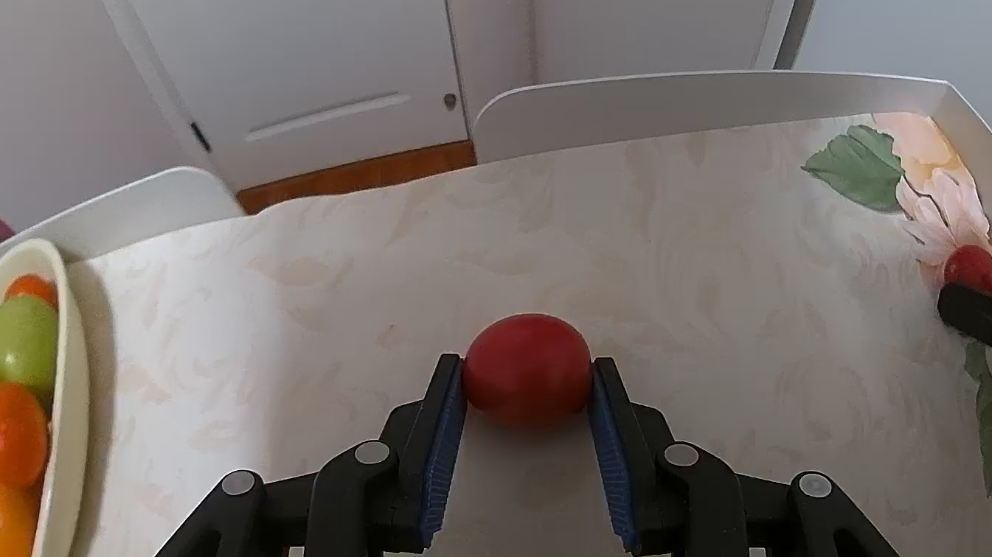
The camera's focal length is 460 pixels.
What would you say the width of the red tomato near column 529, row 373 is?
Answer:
31 mm
